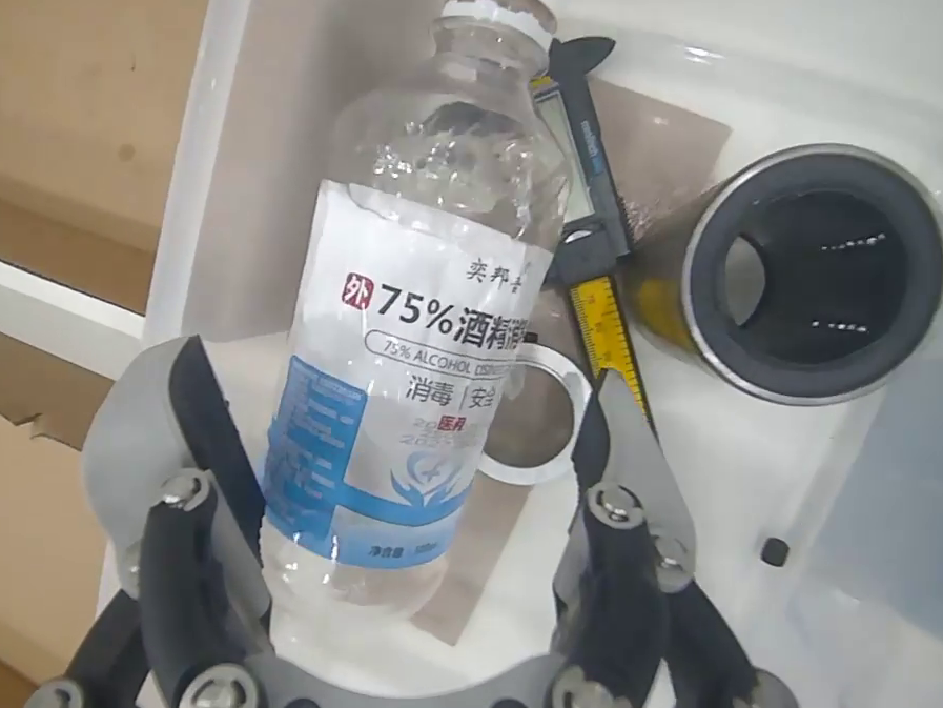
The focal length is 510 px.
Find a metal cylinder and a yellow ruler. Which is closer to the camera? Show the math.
Metal cylinder: pixel (800, 277), depth ≈ 13.4 cm
Yellow ruler: pixel (595, 300), depth ≈ 16.3 cm
Comparison: 13.4 < 16.3
Closer: metal cylinder
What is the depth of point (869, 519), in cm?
15.6
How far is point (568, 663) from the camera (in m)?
0.065
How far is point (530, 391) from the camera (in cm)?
18.2
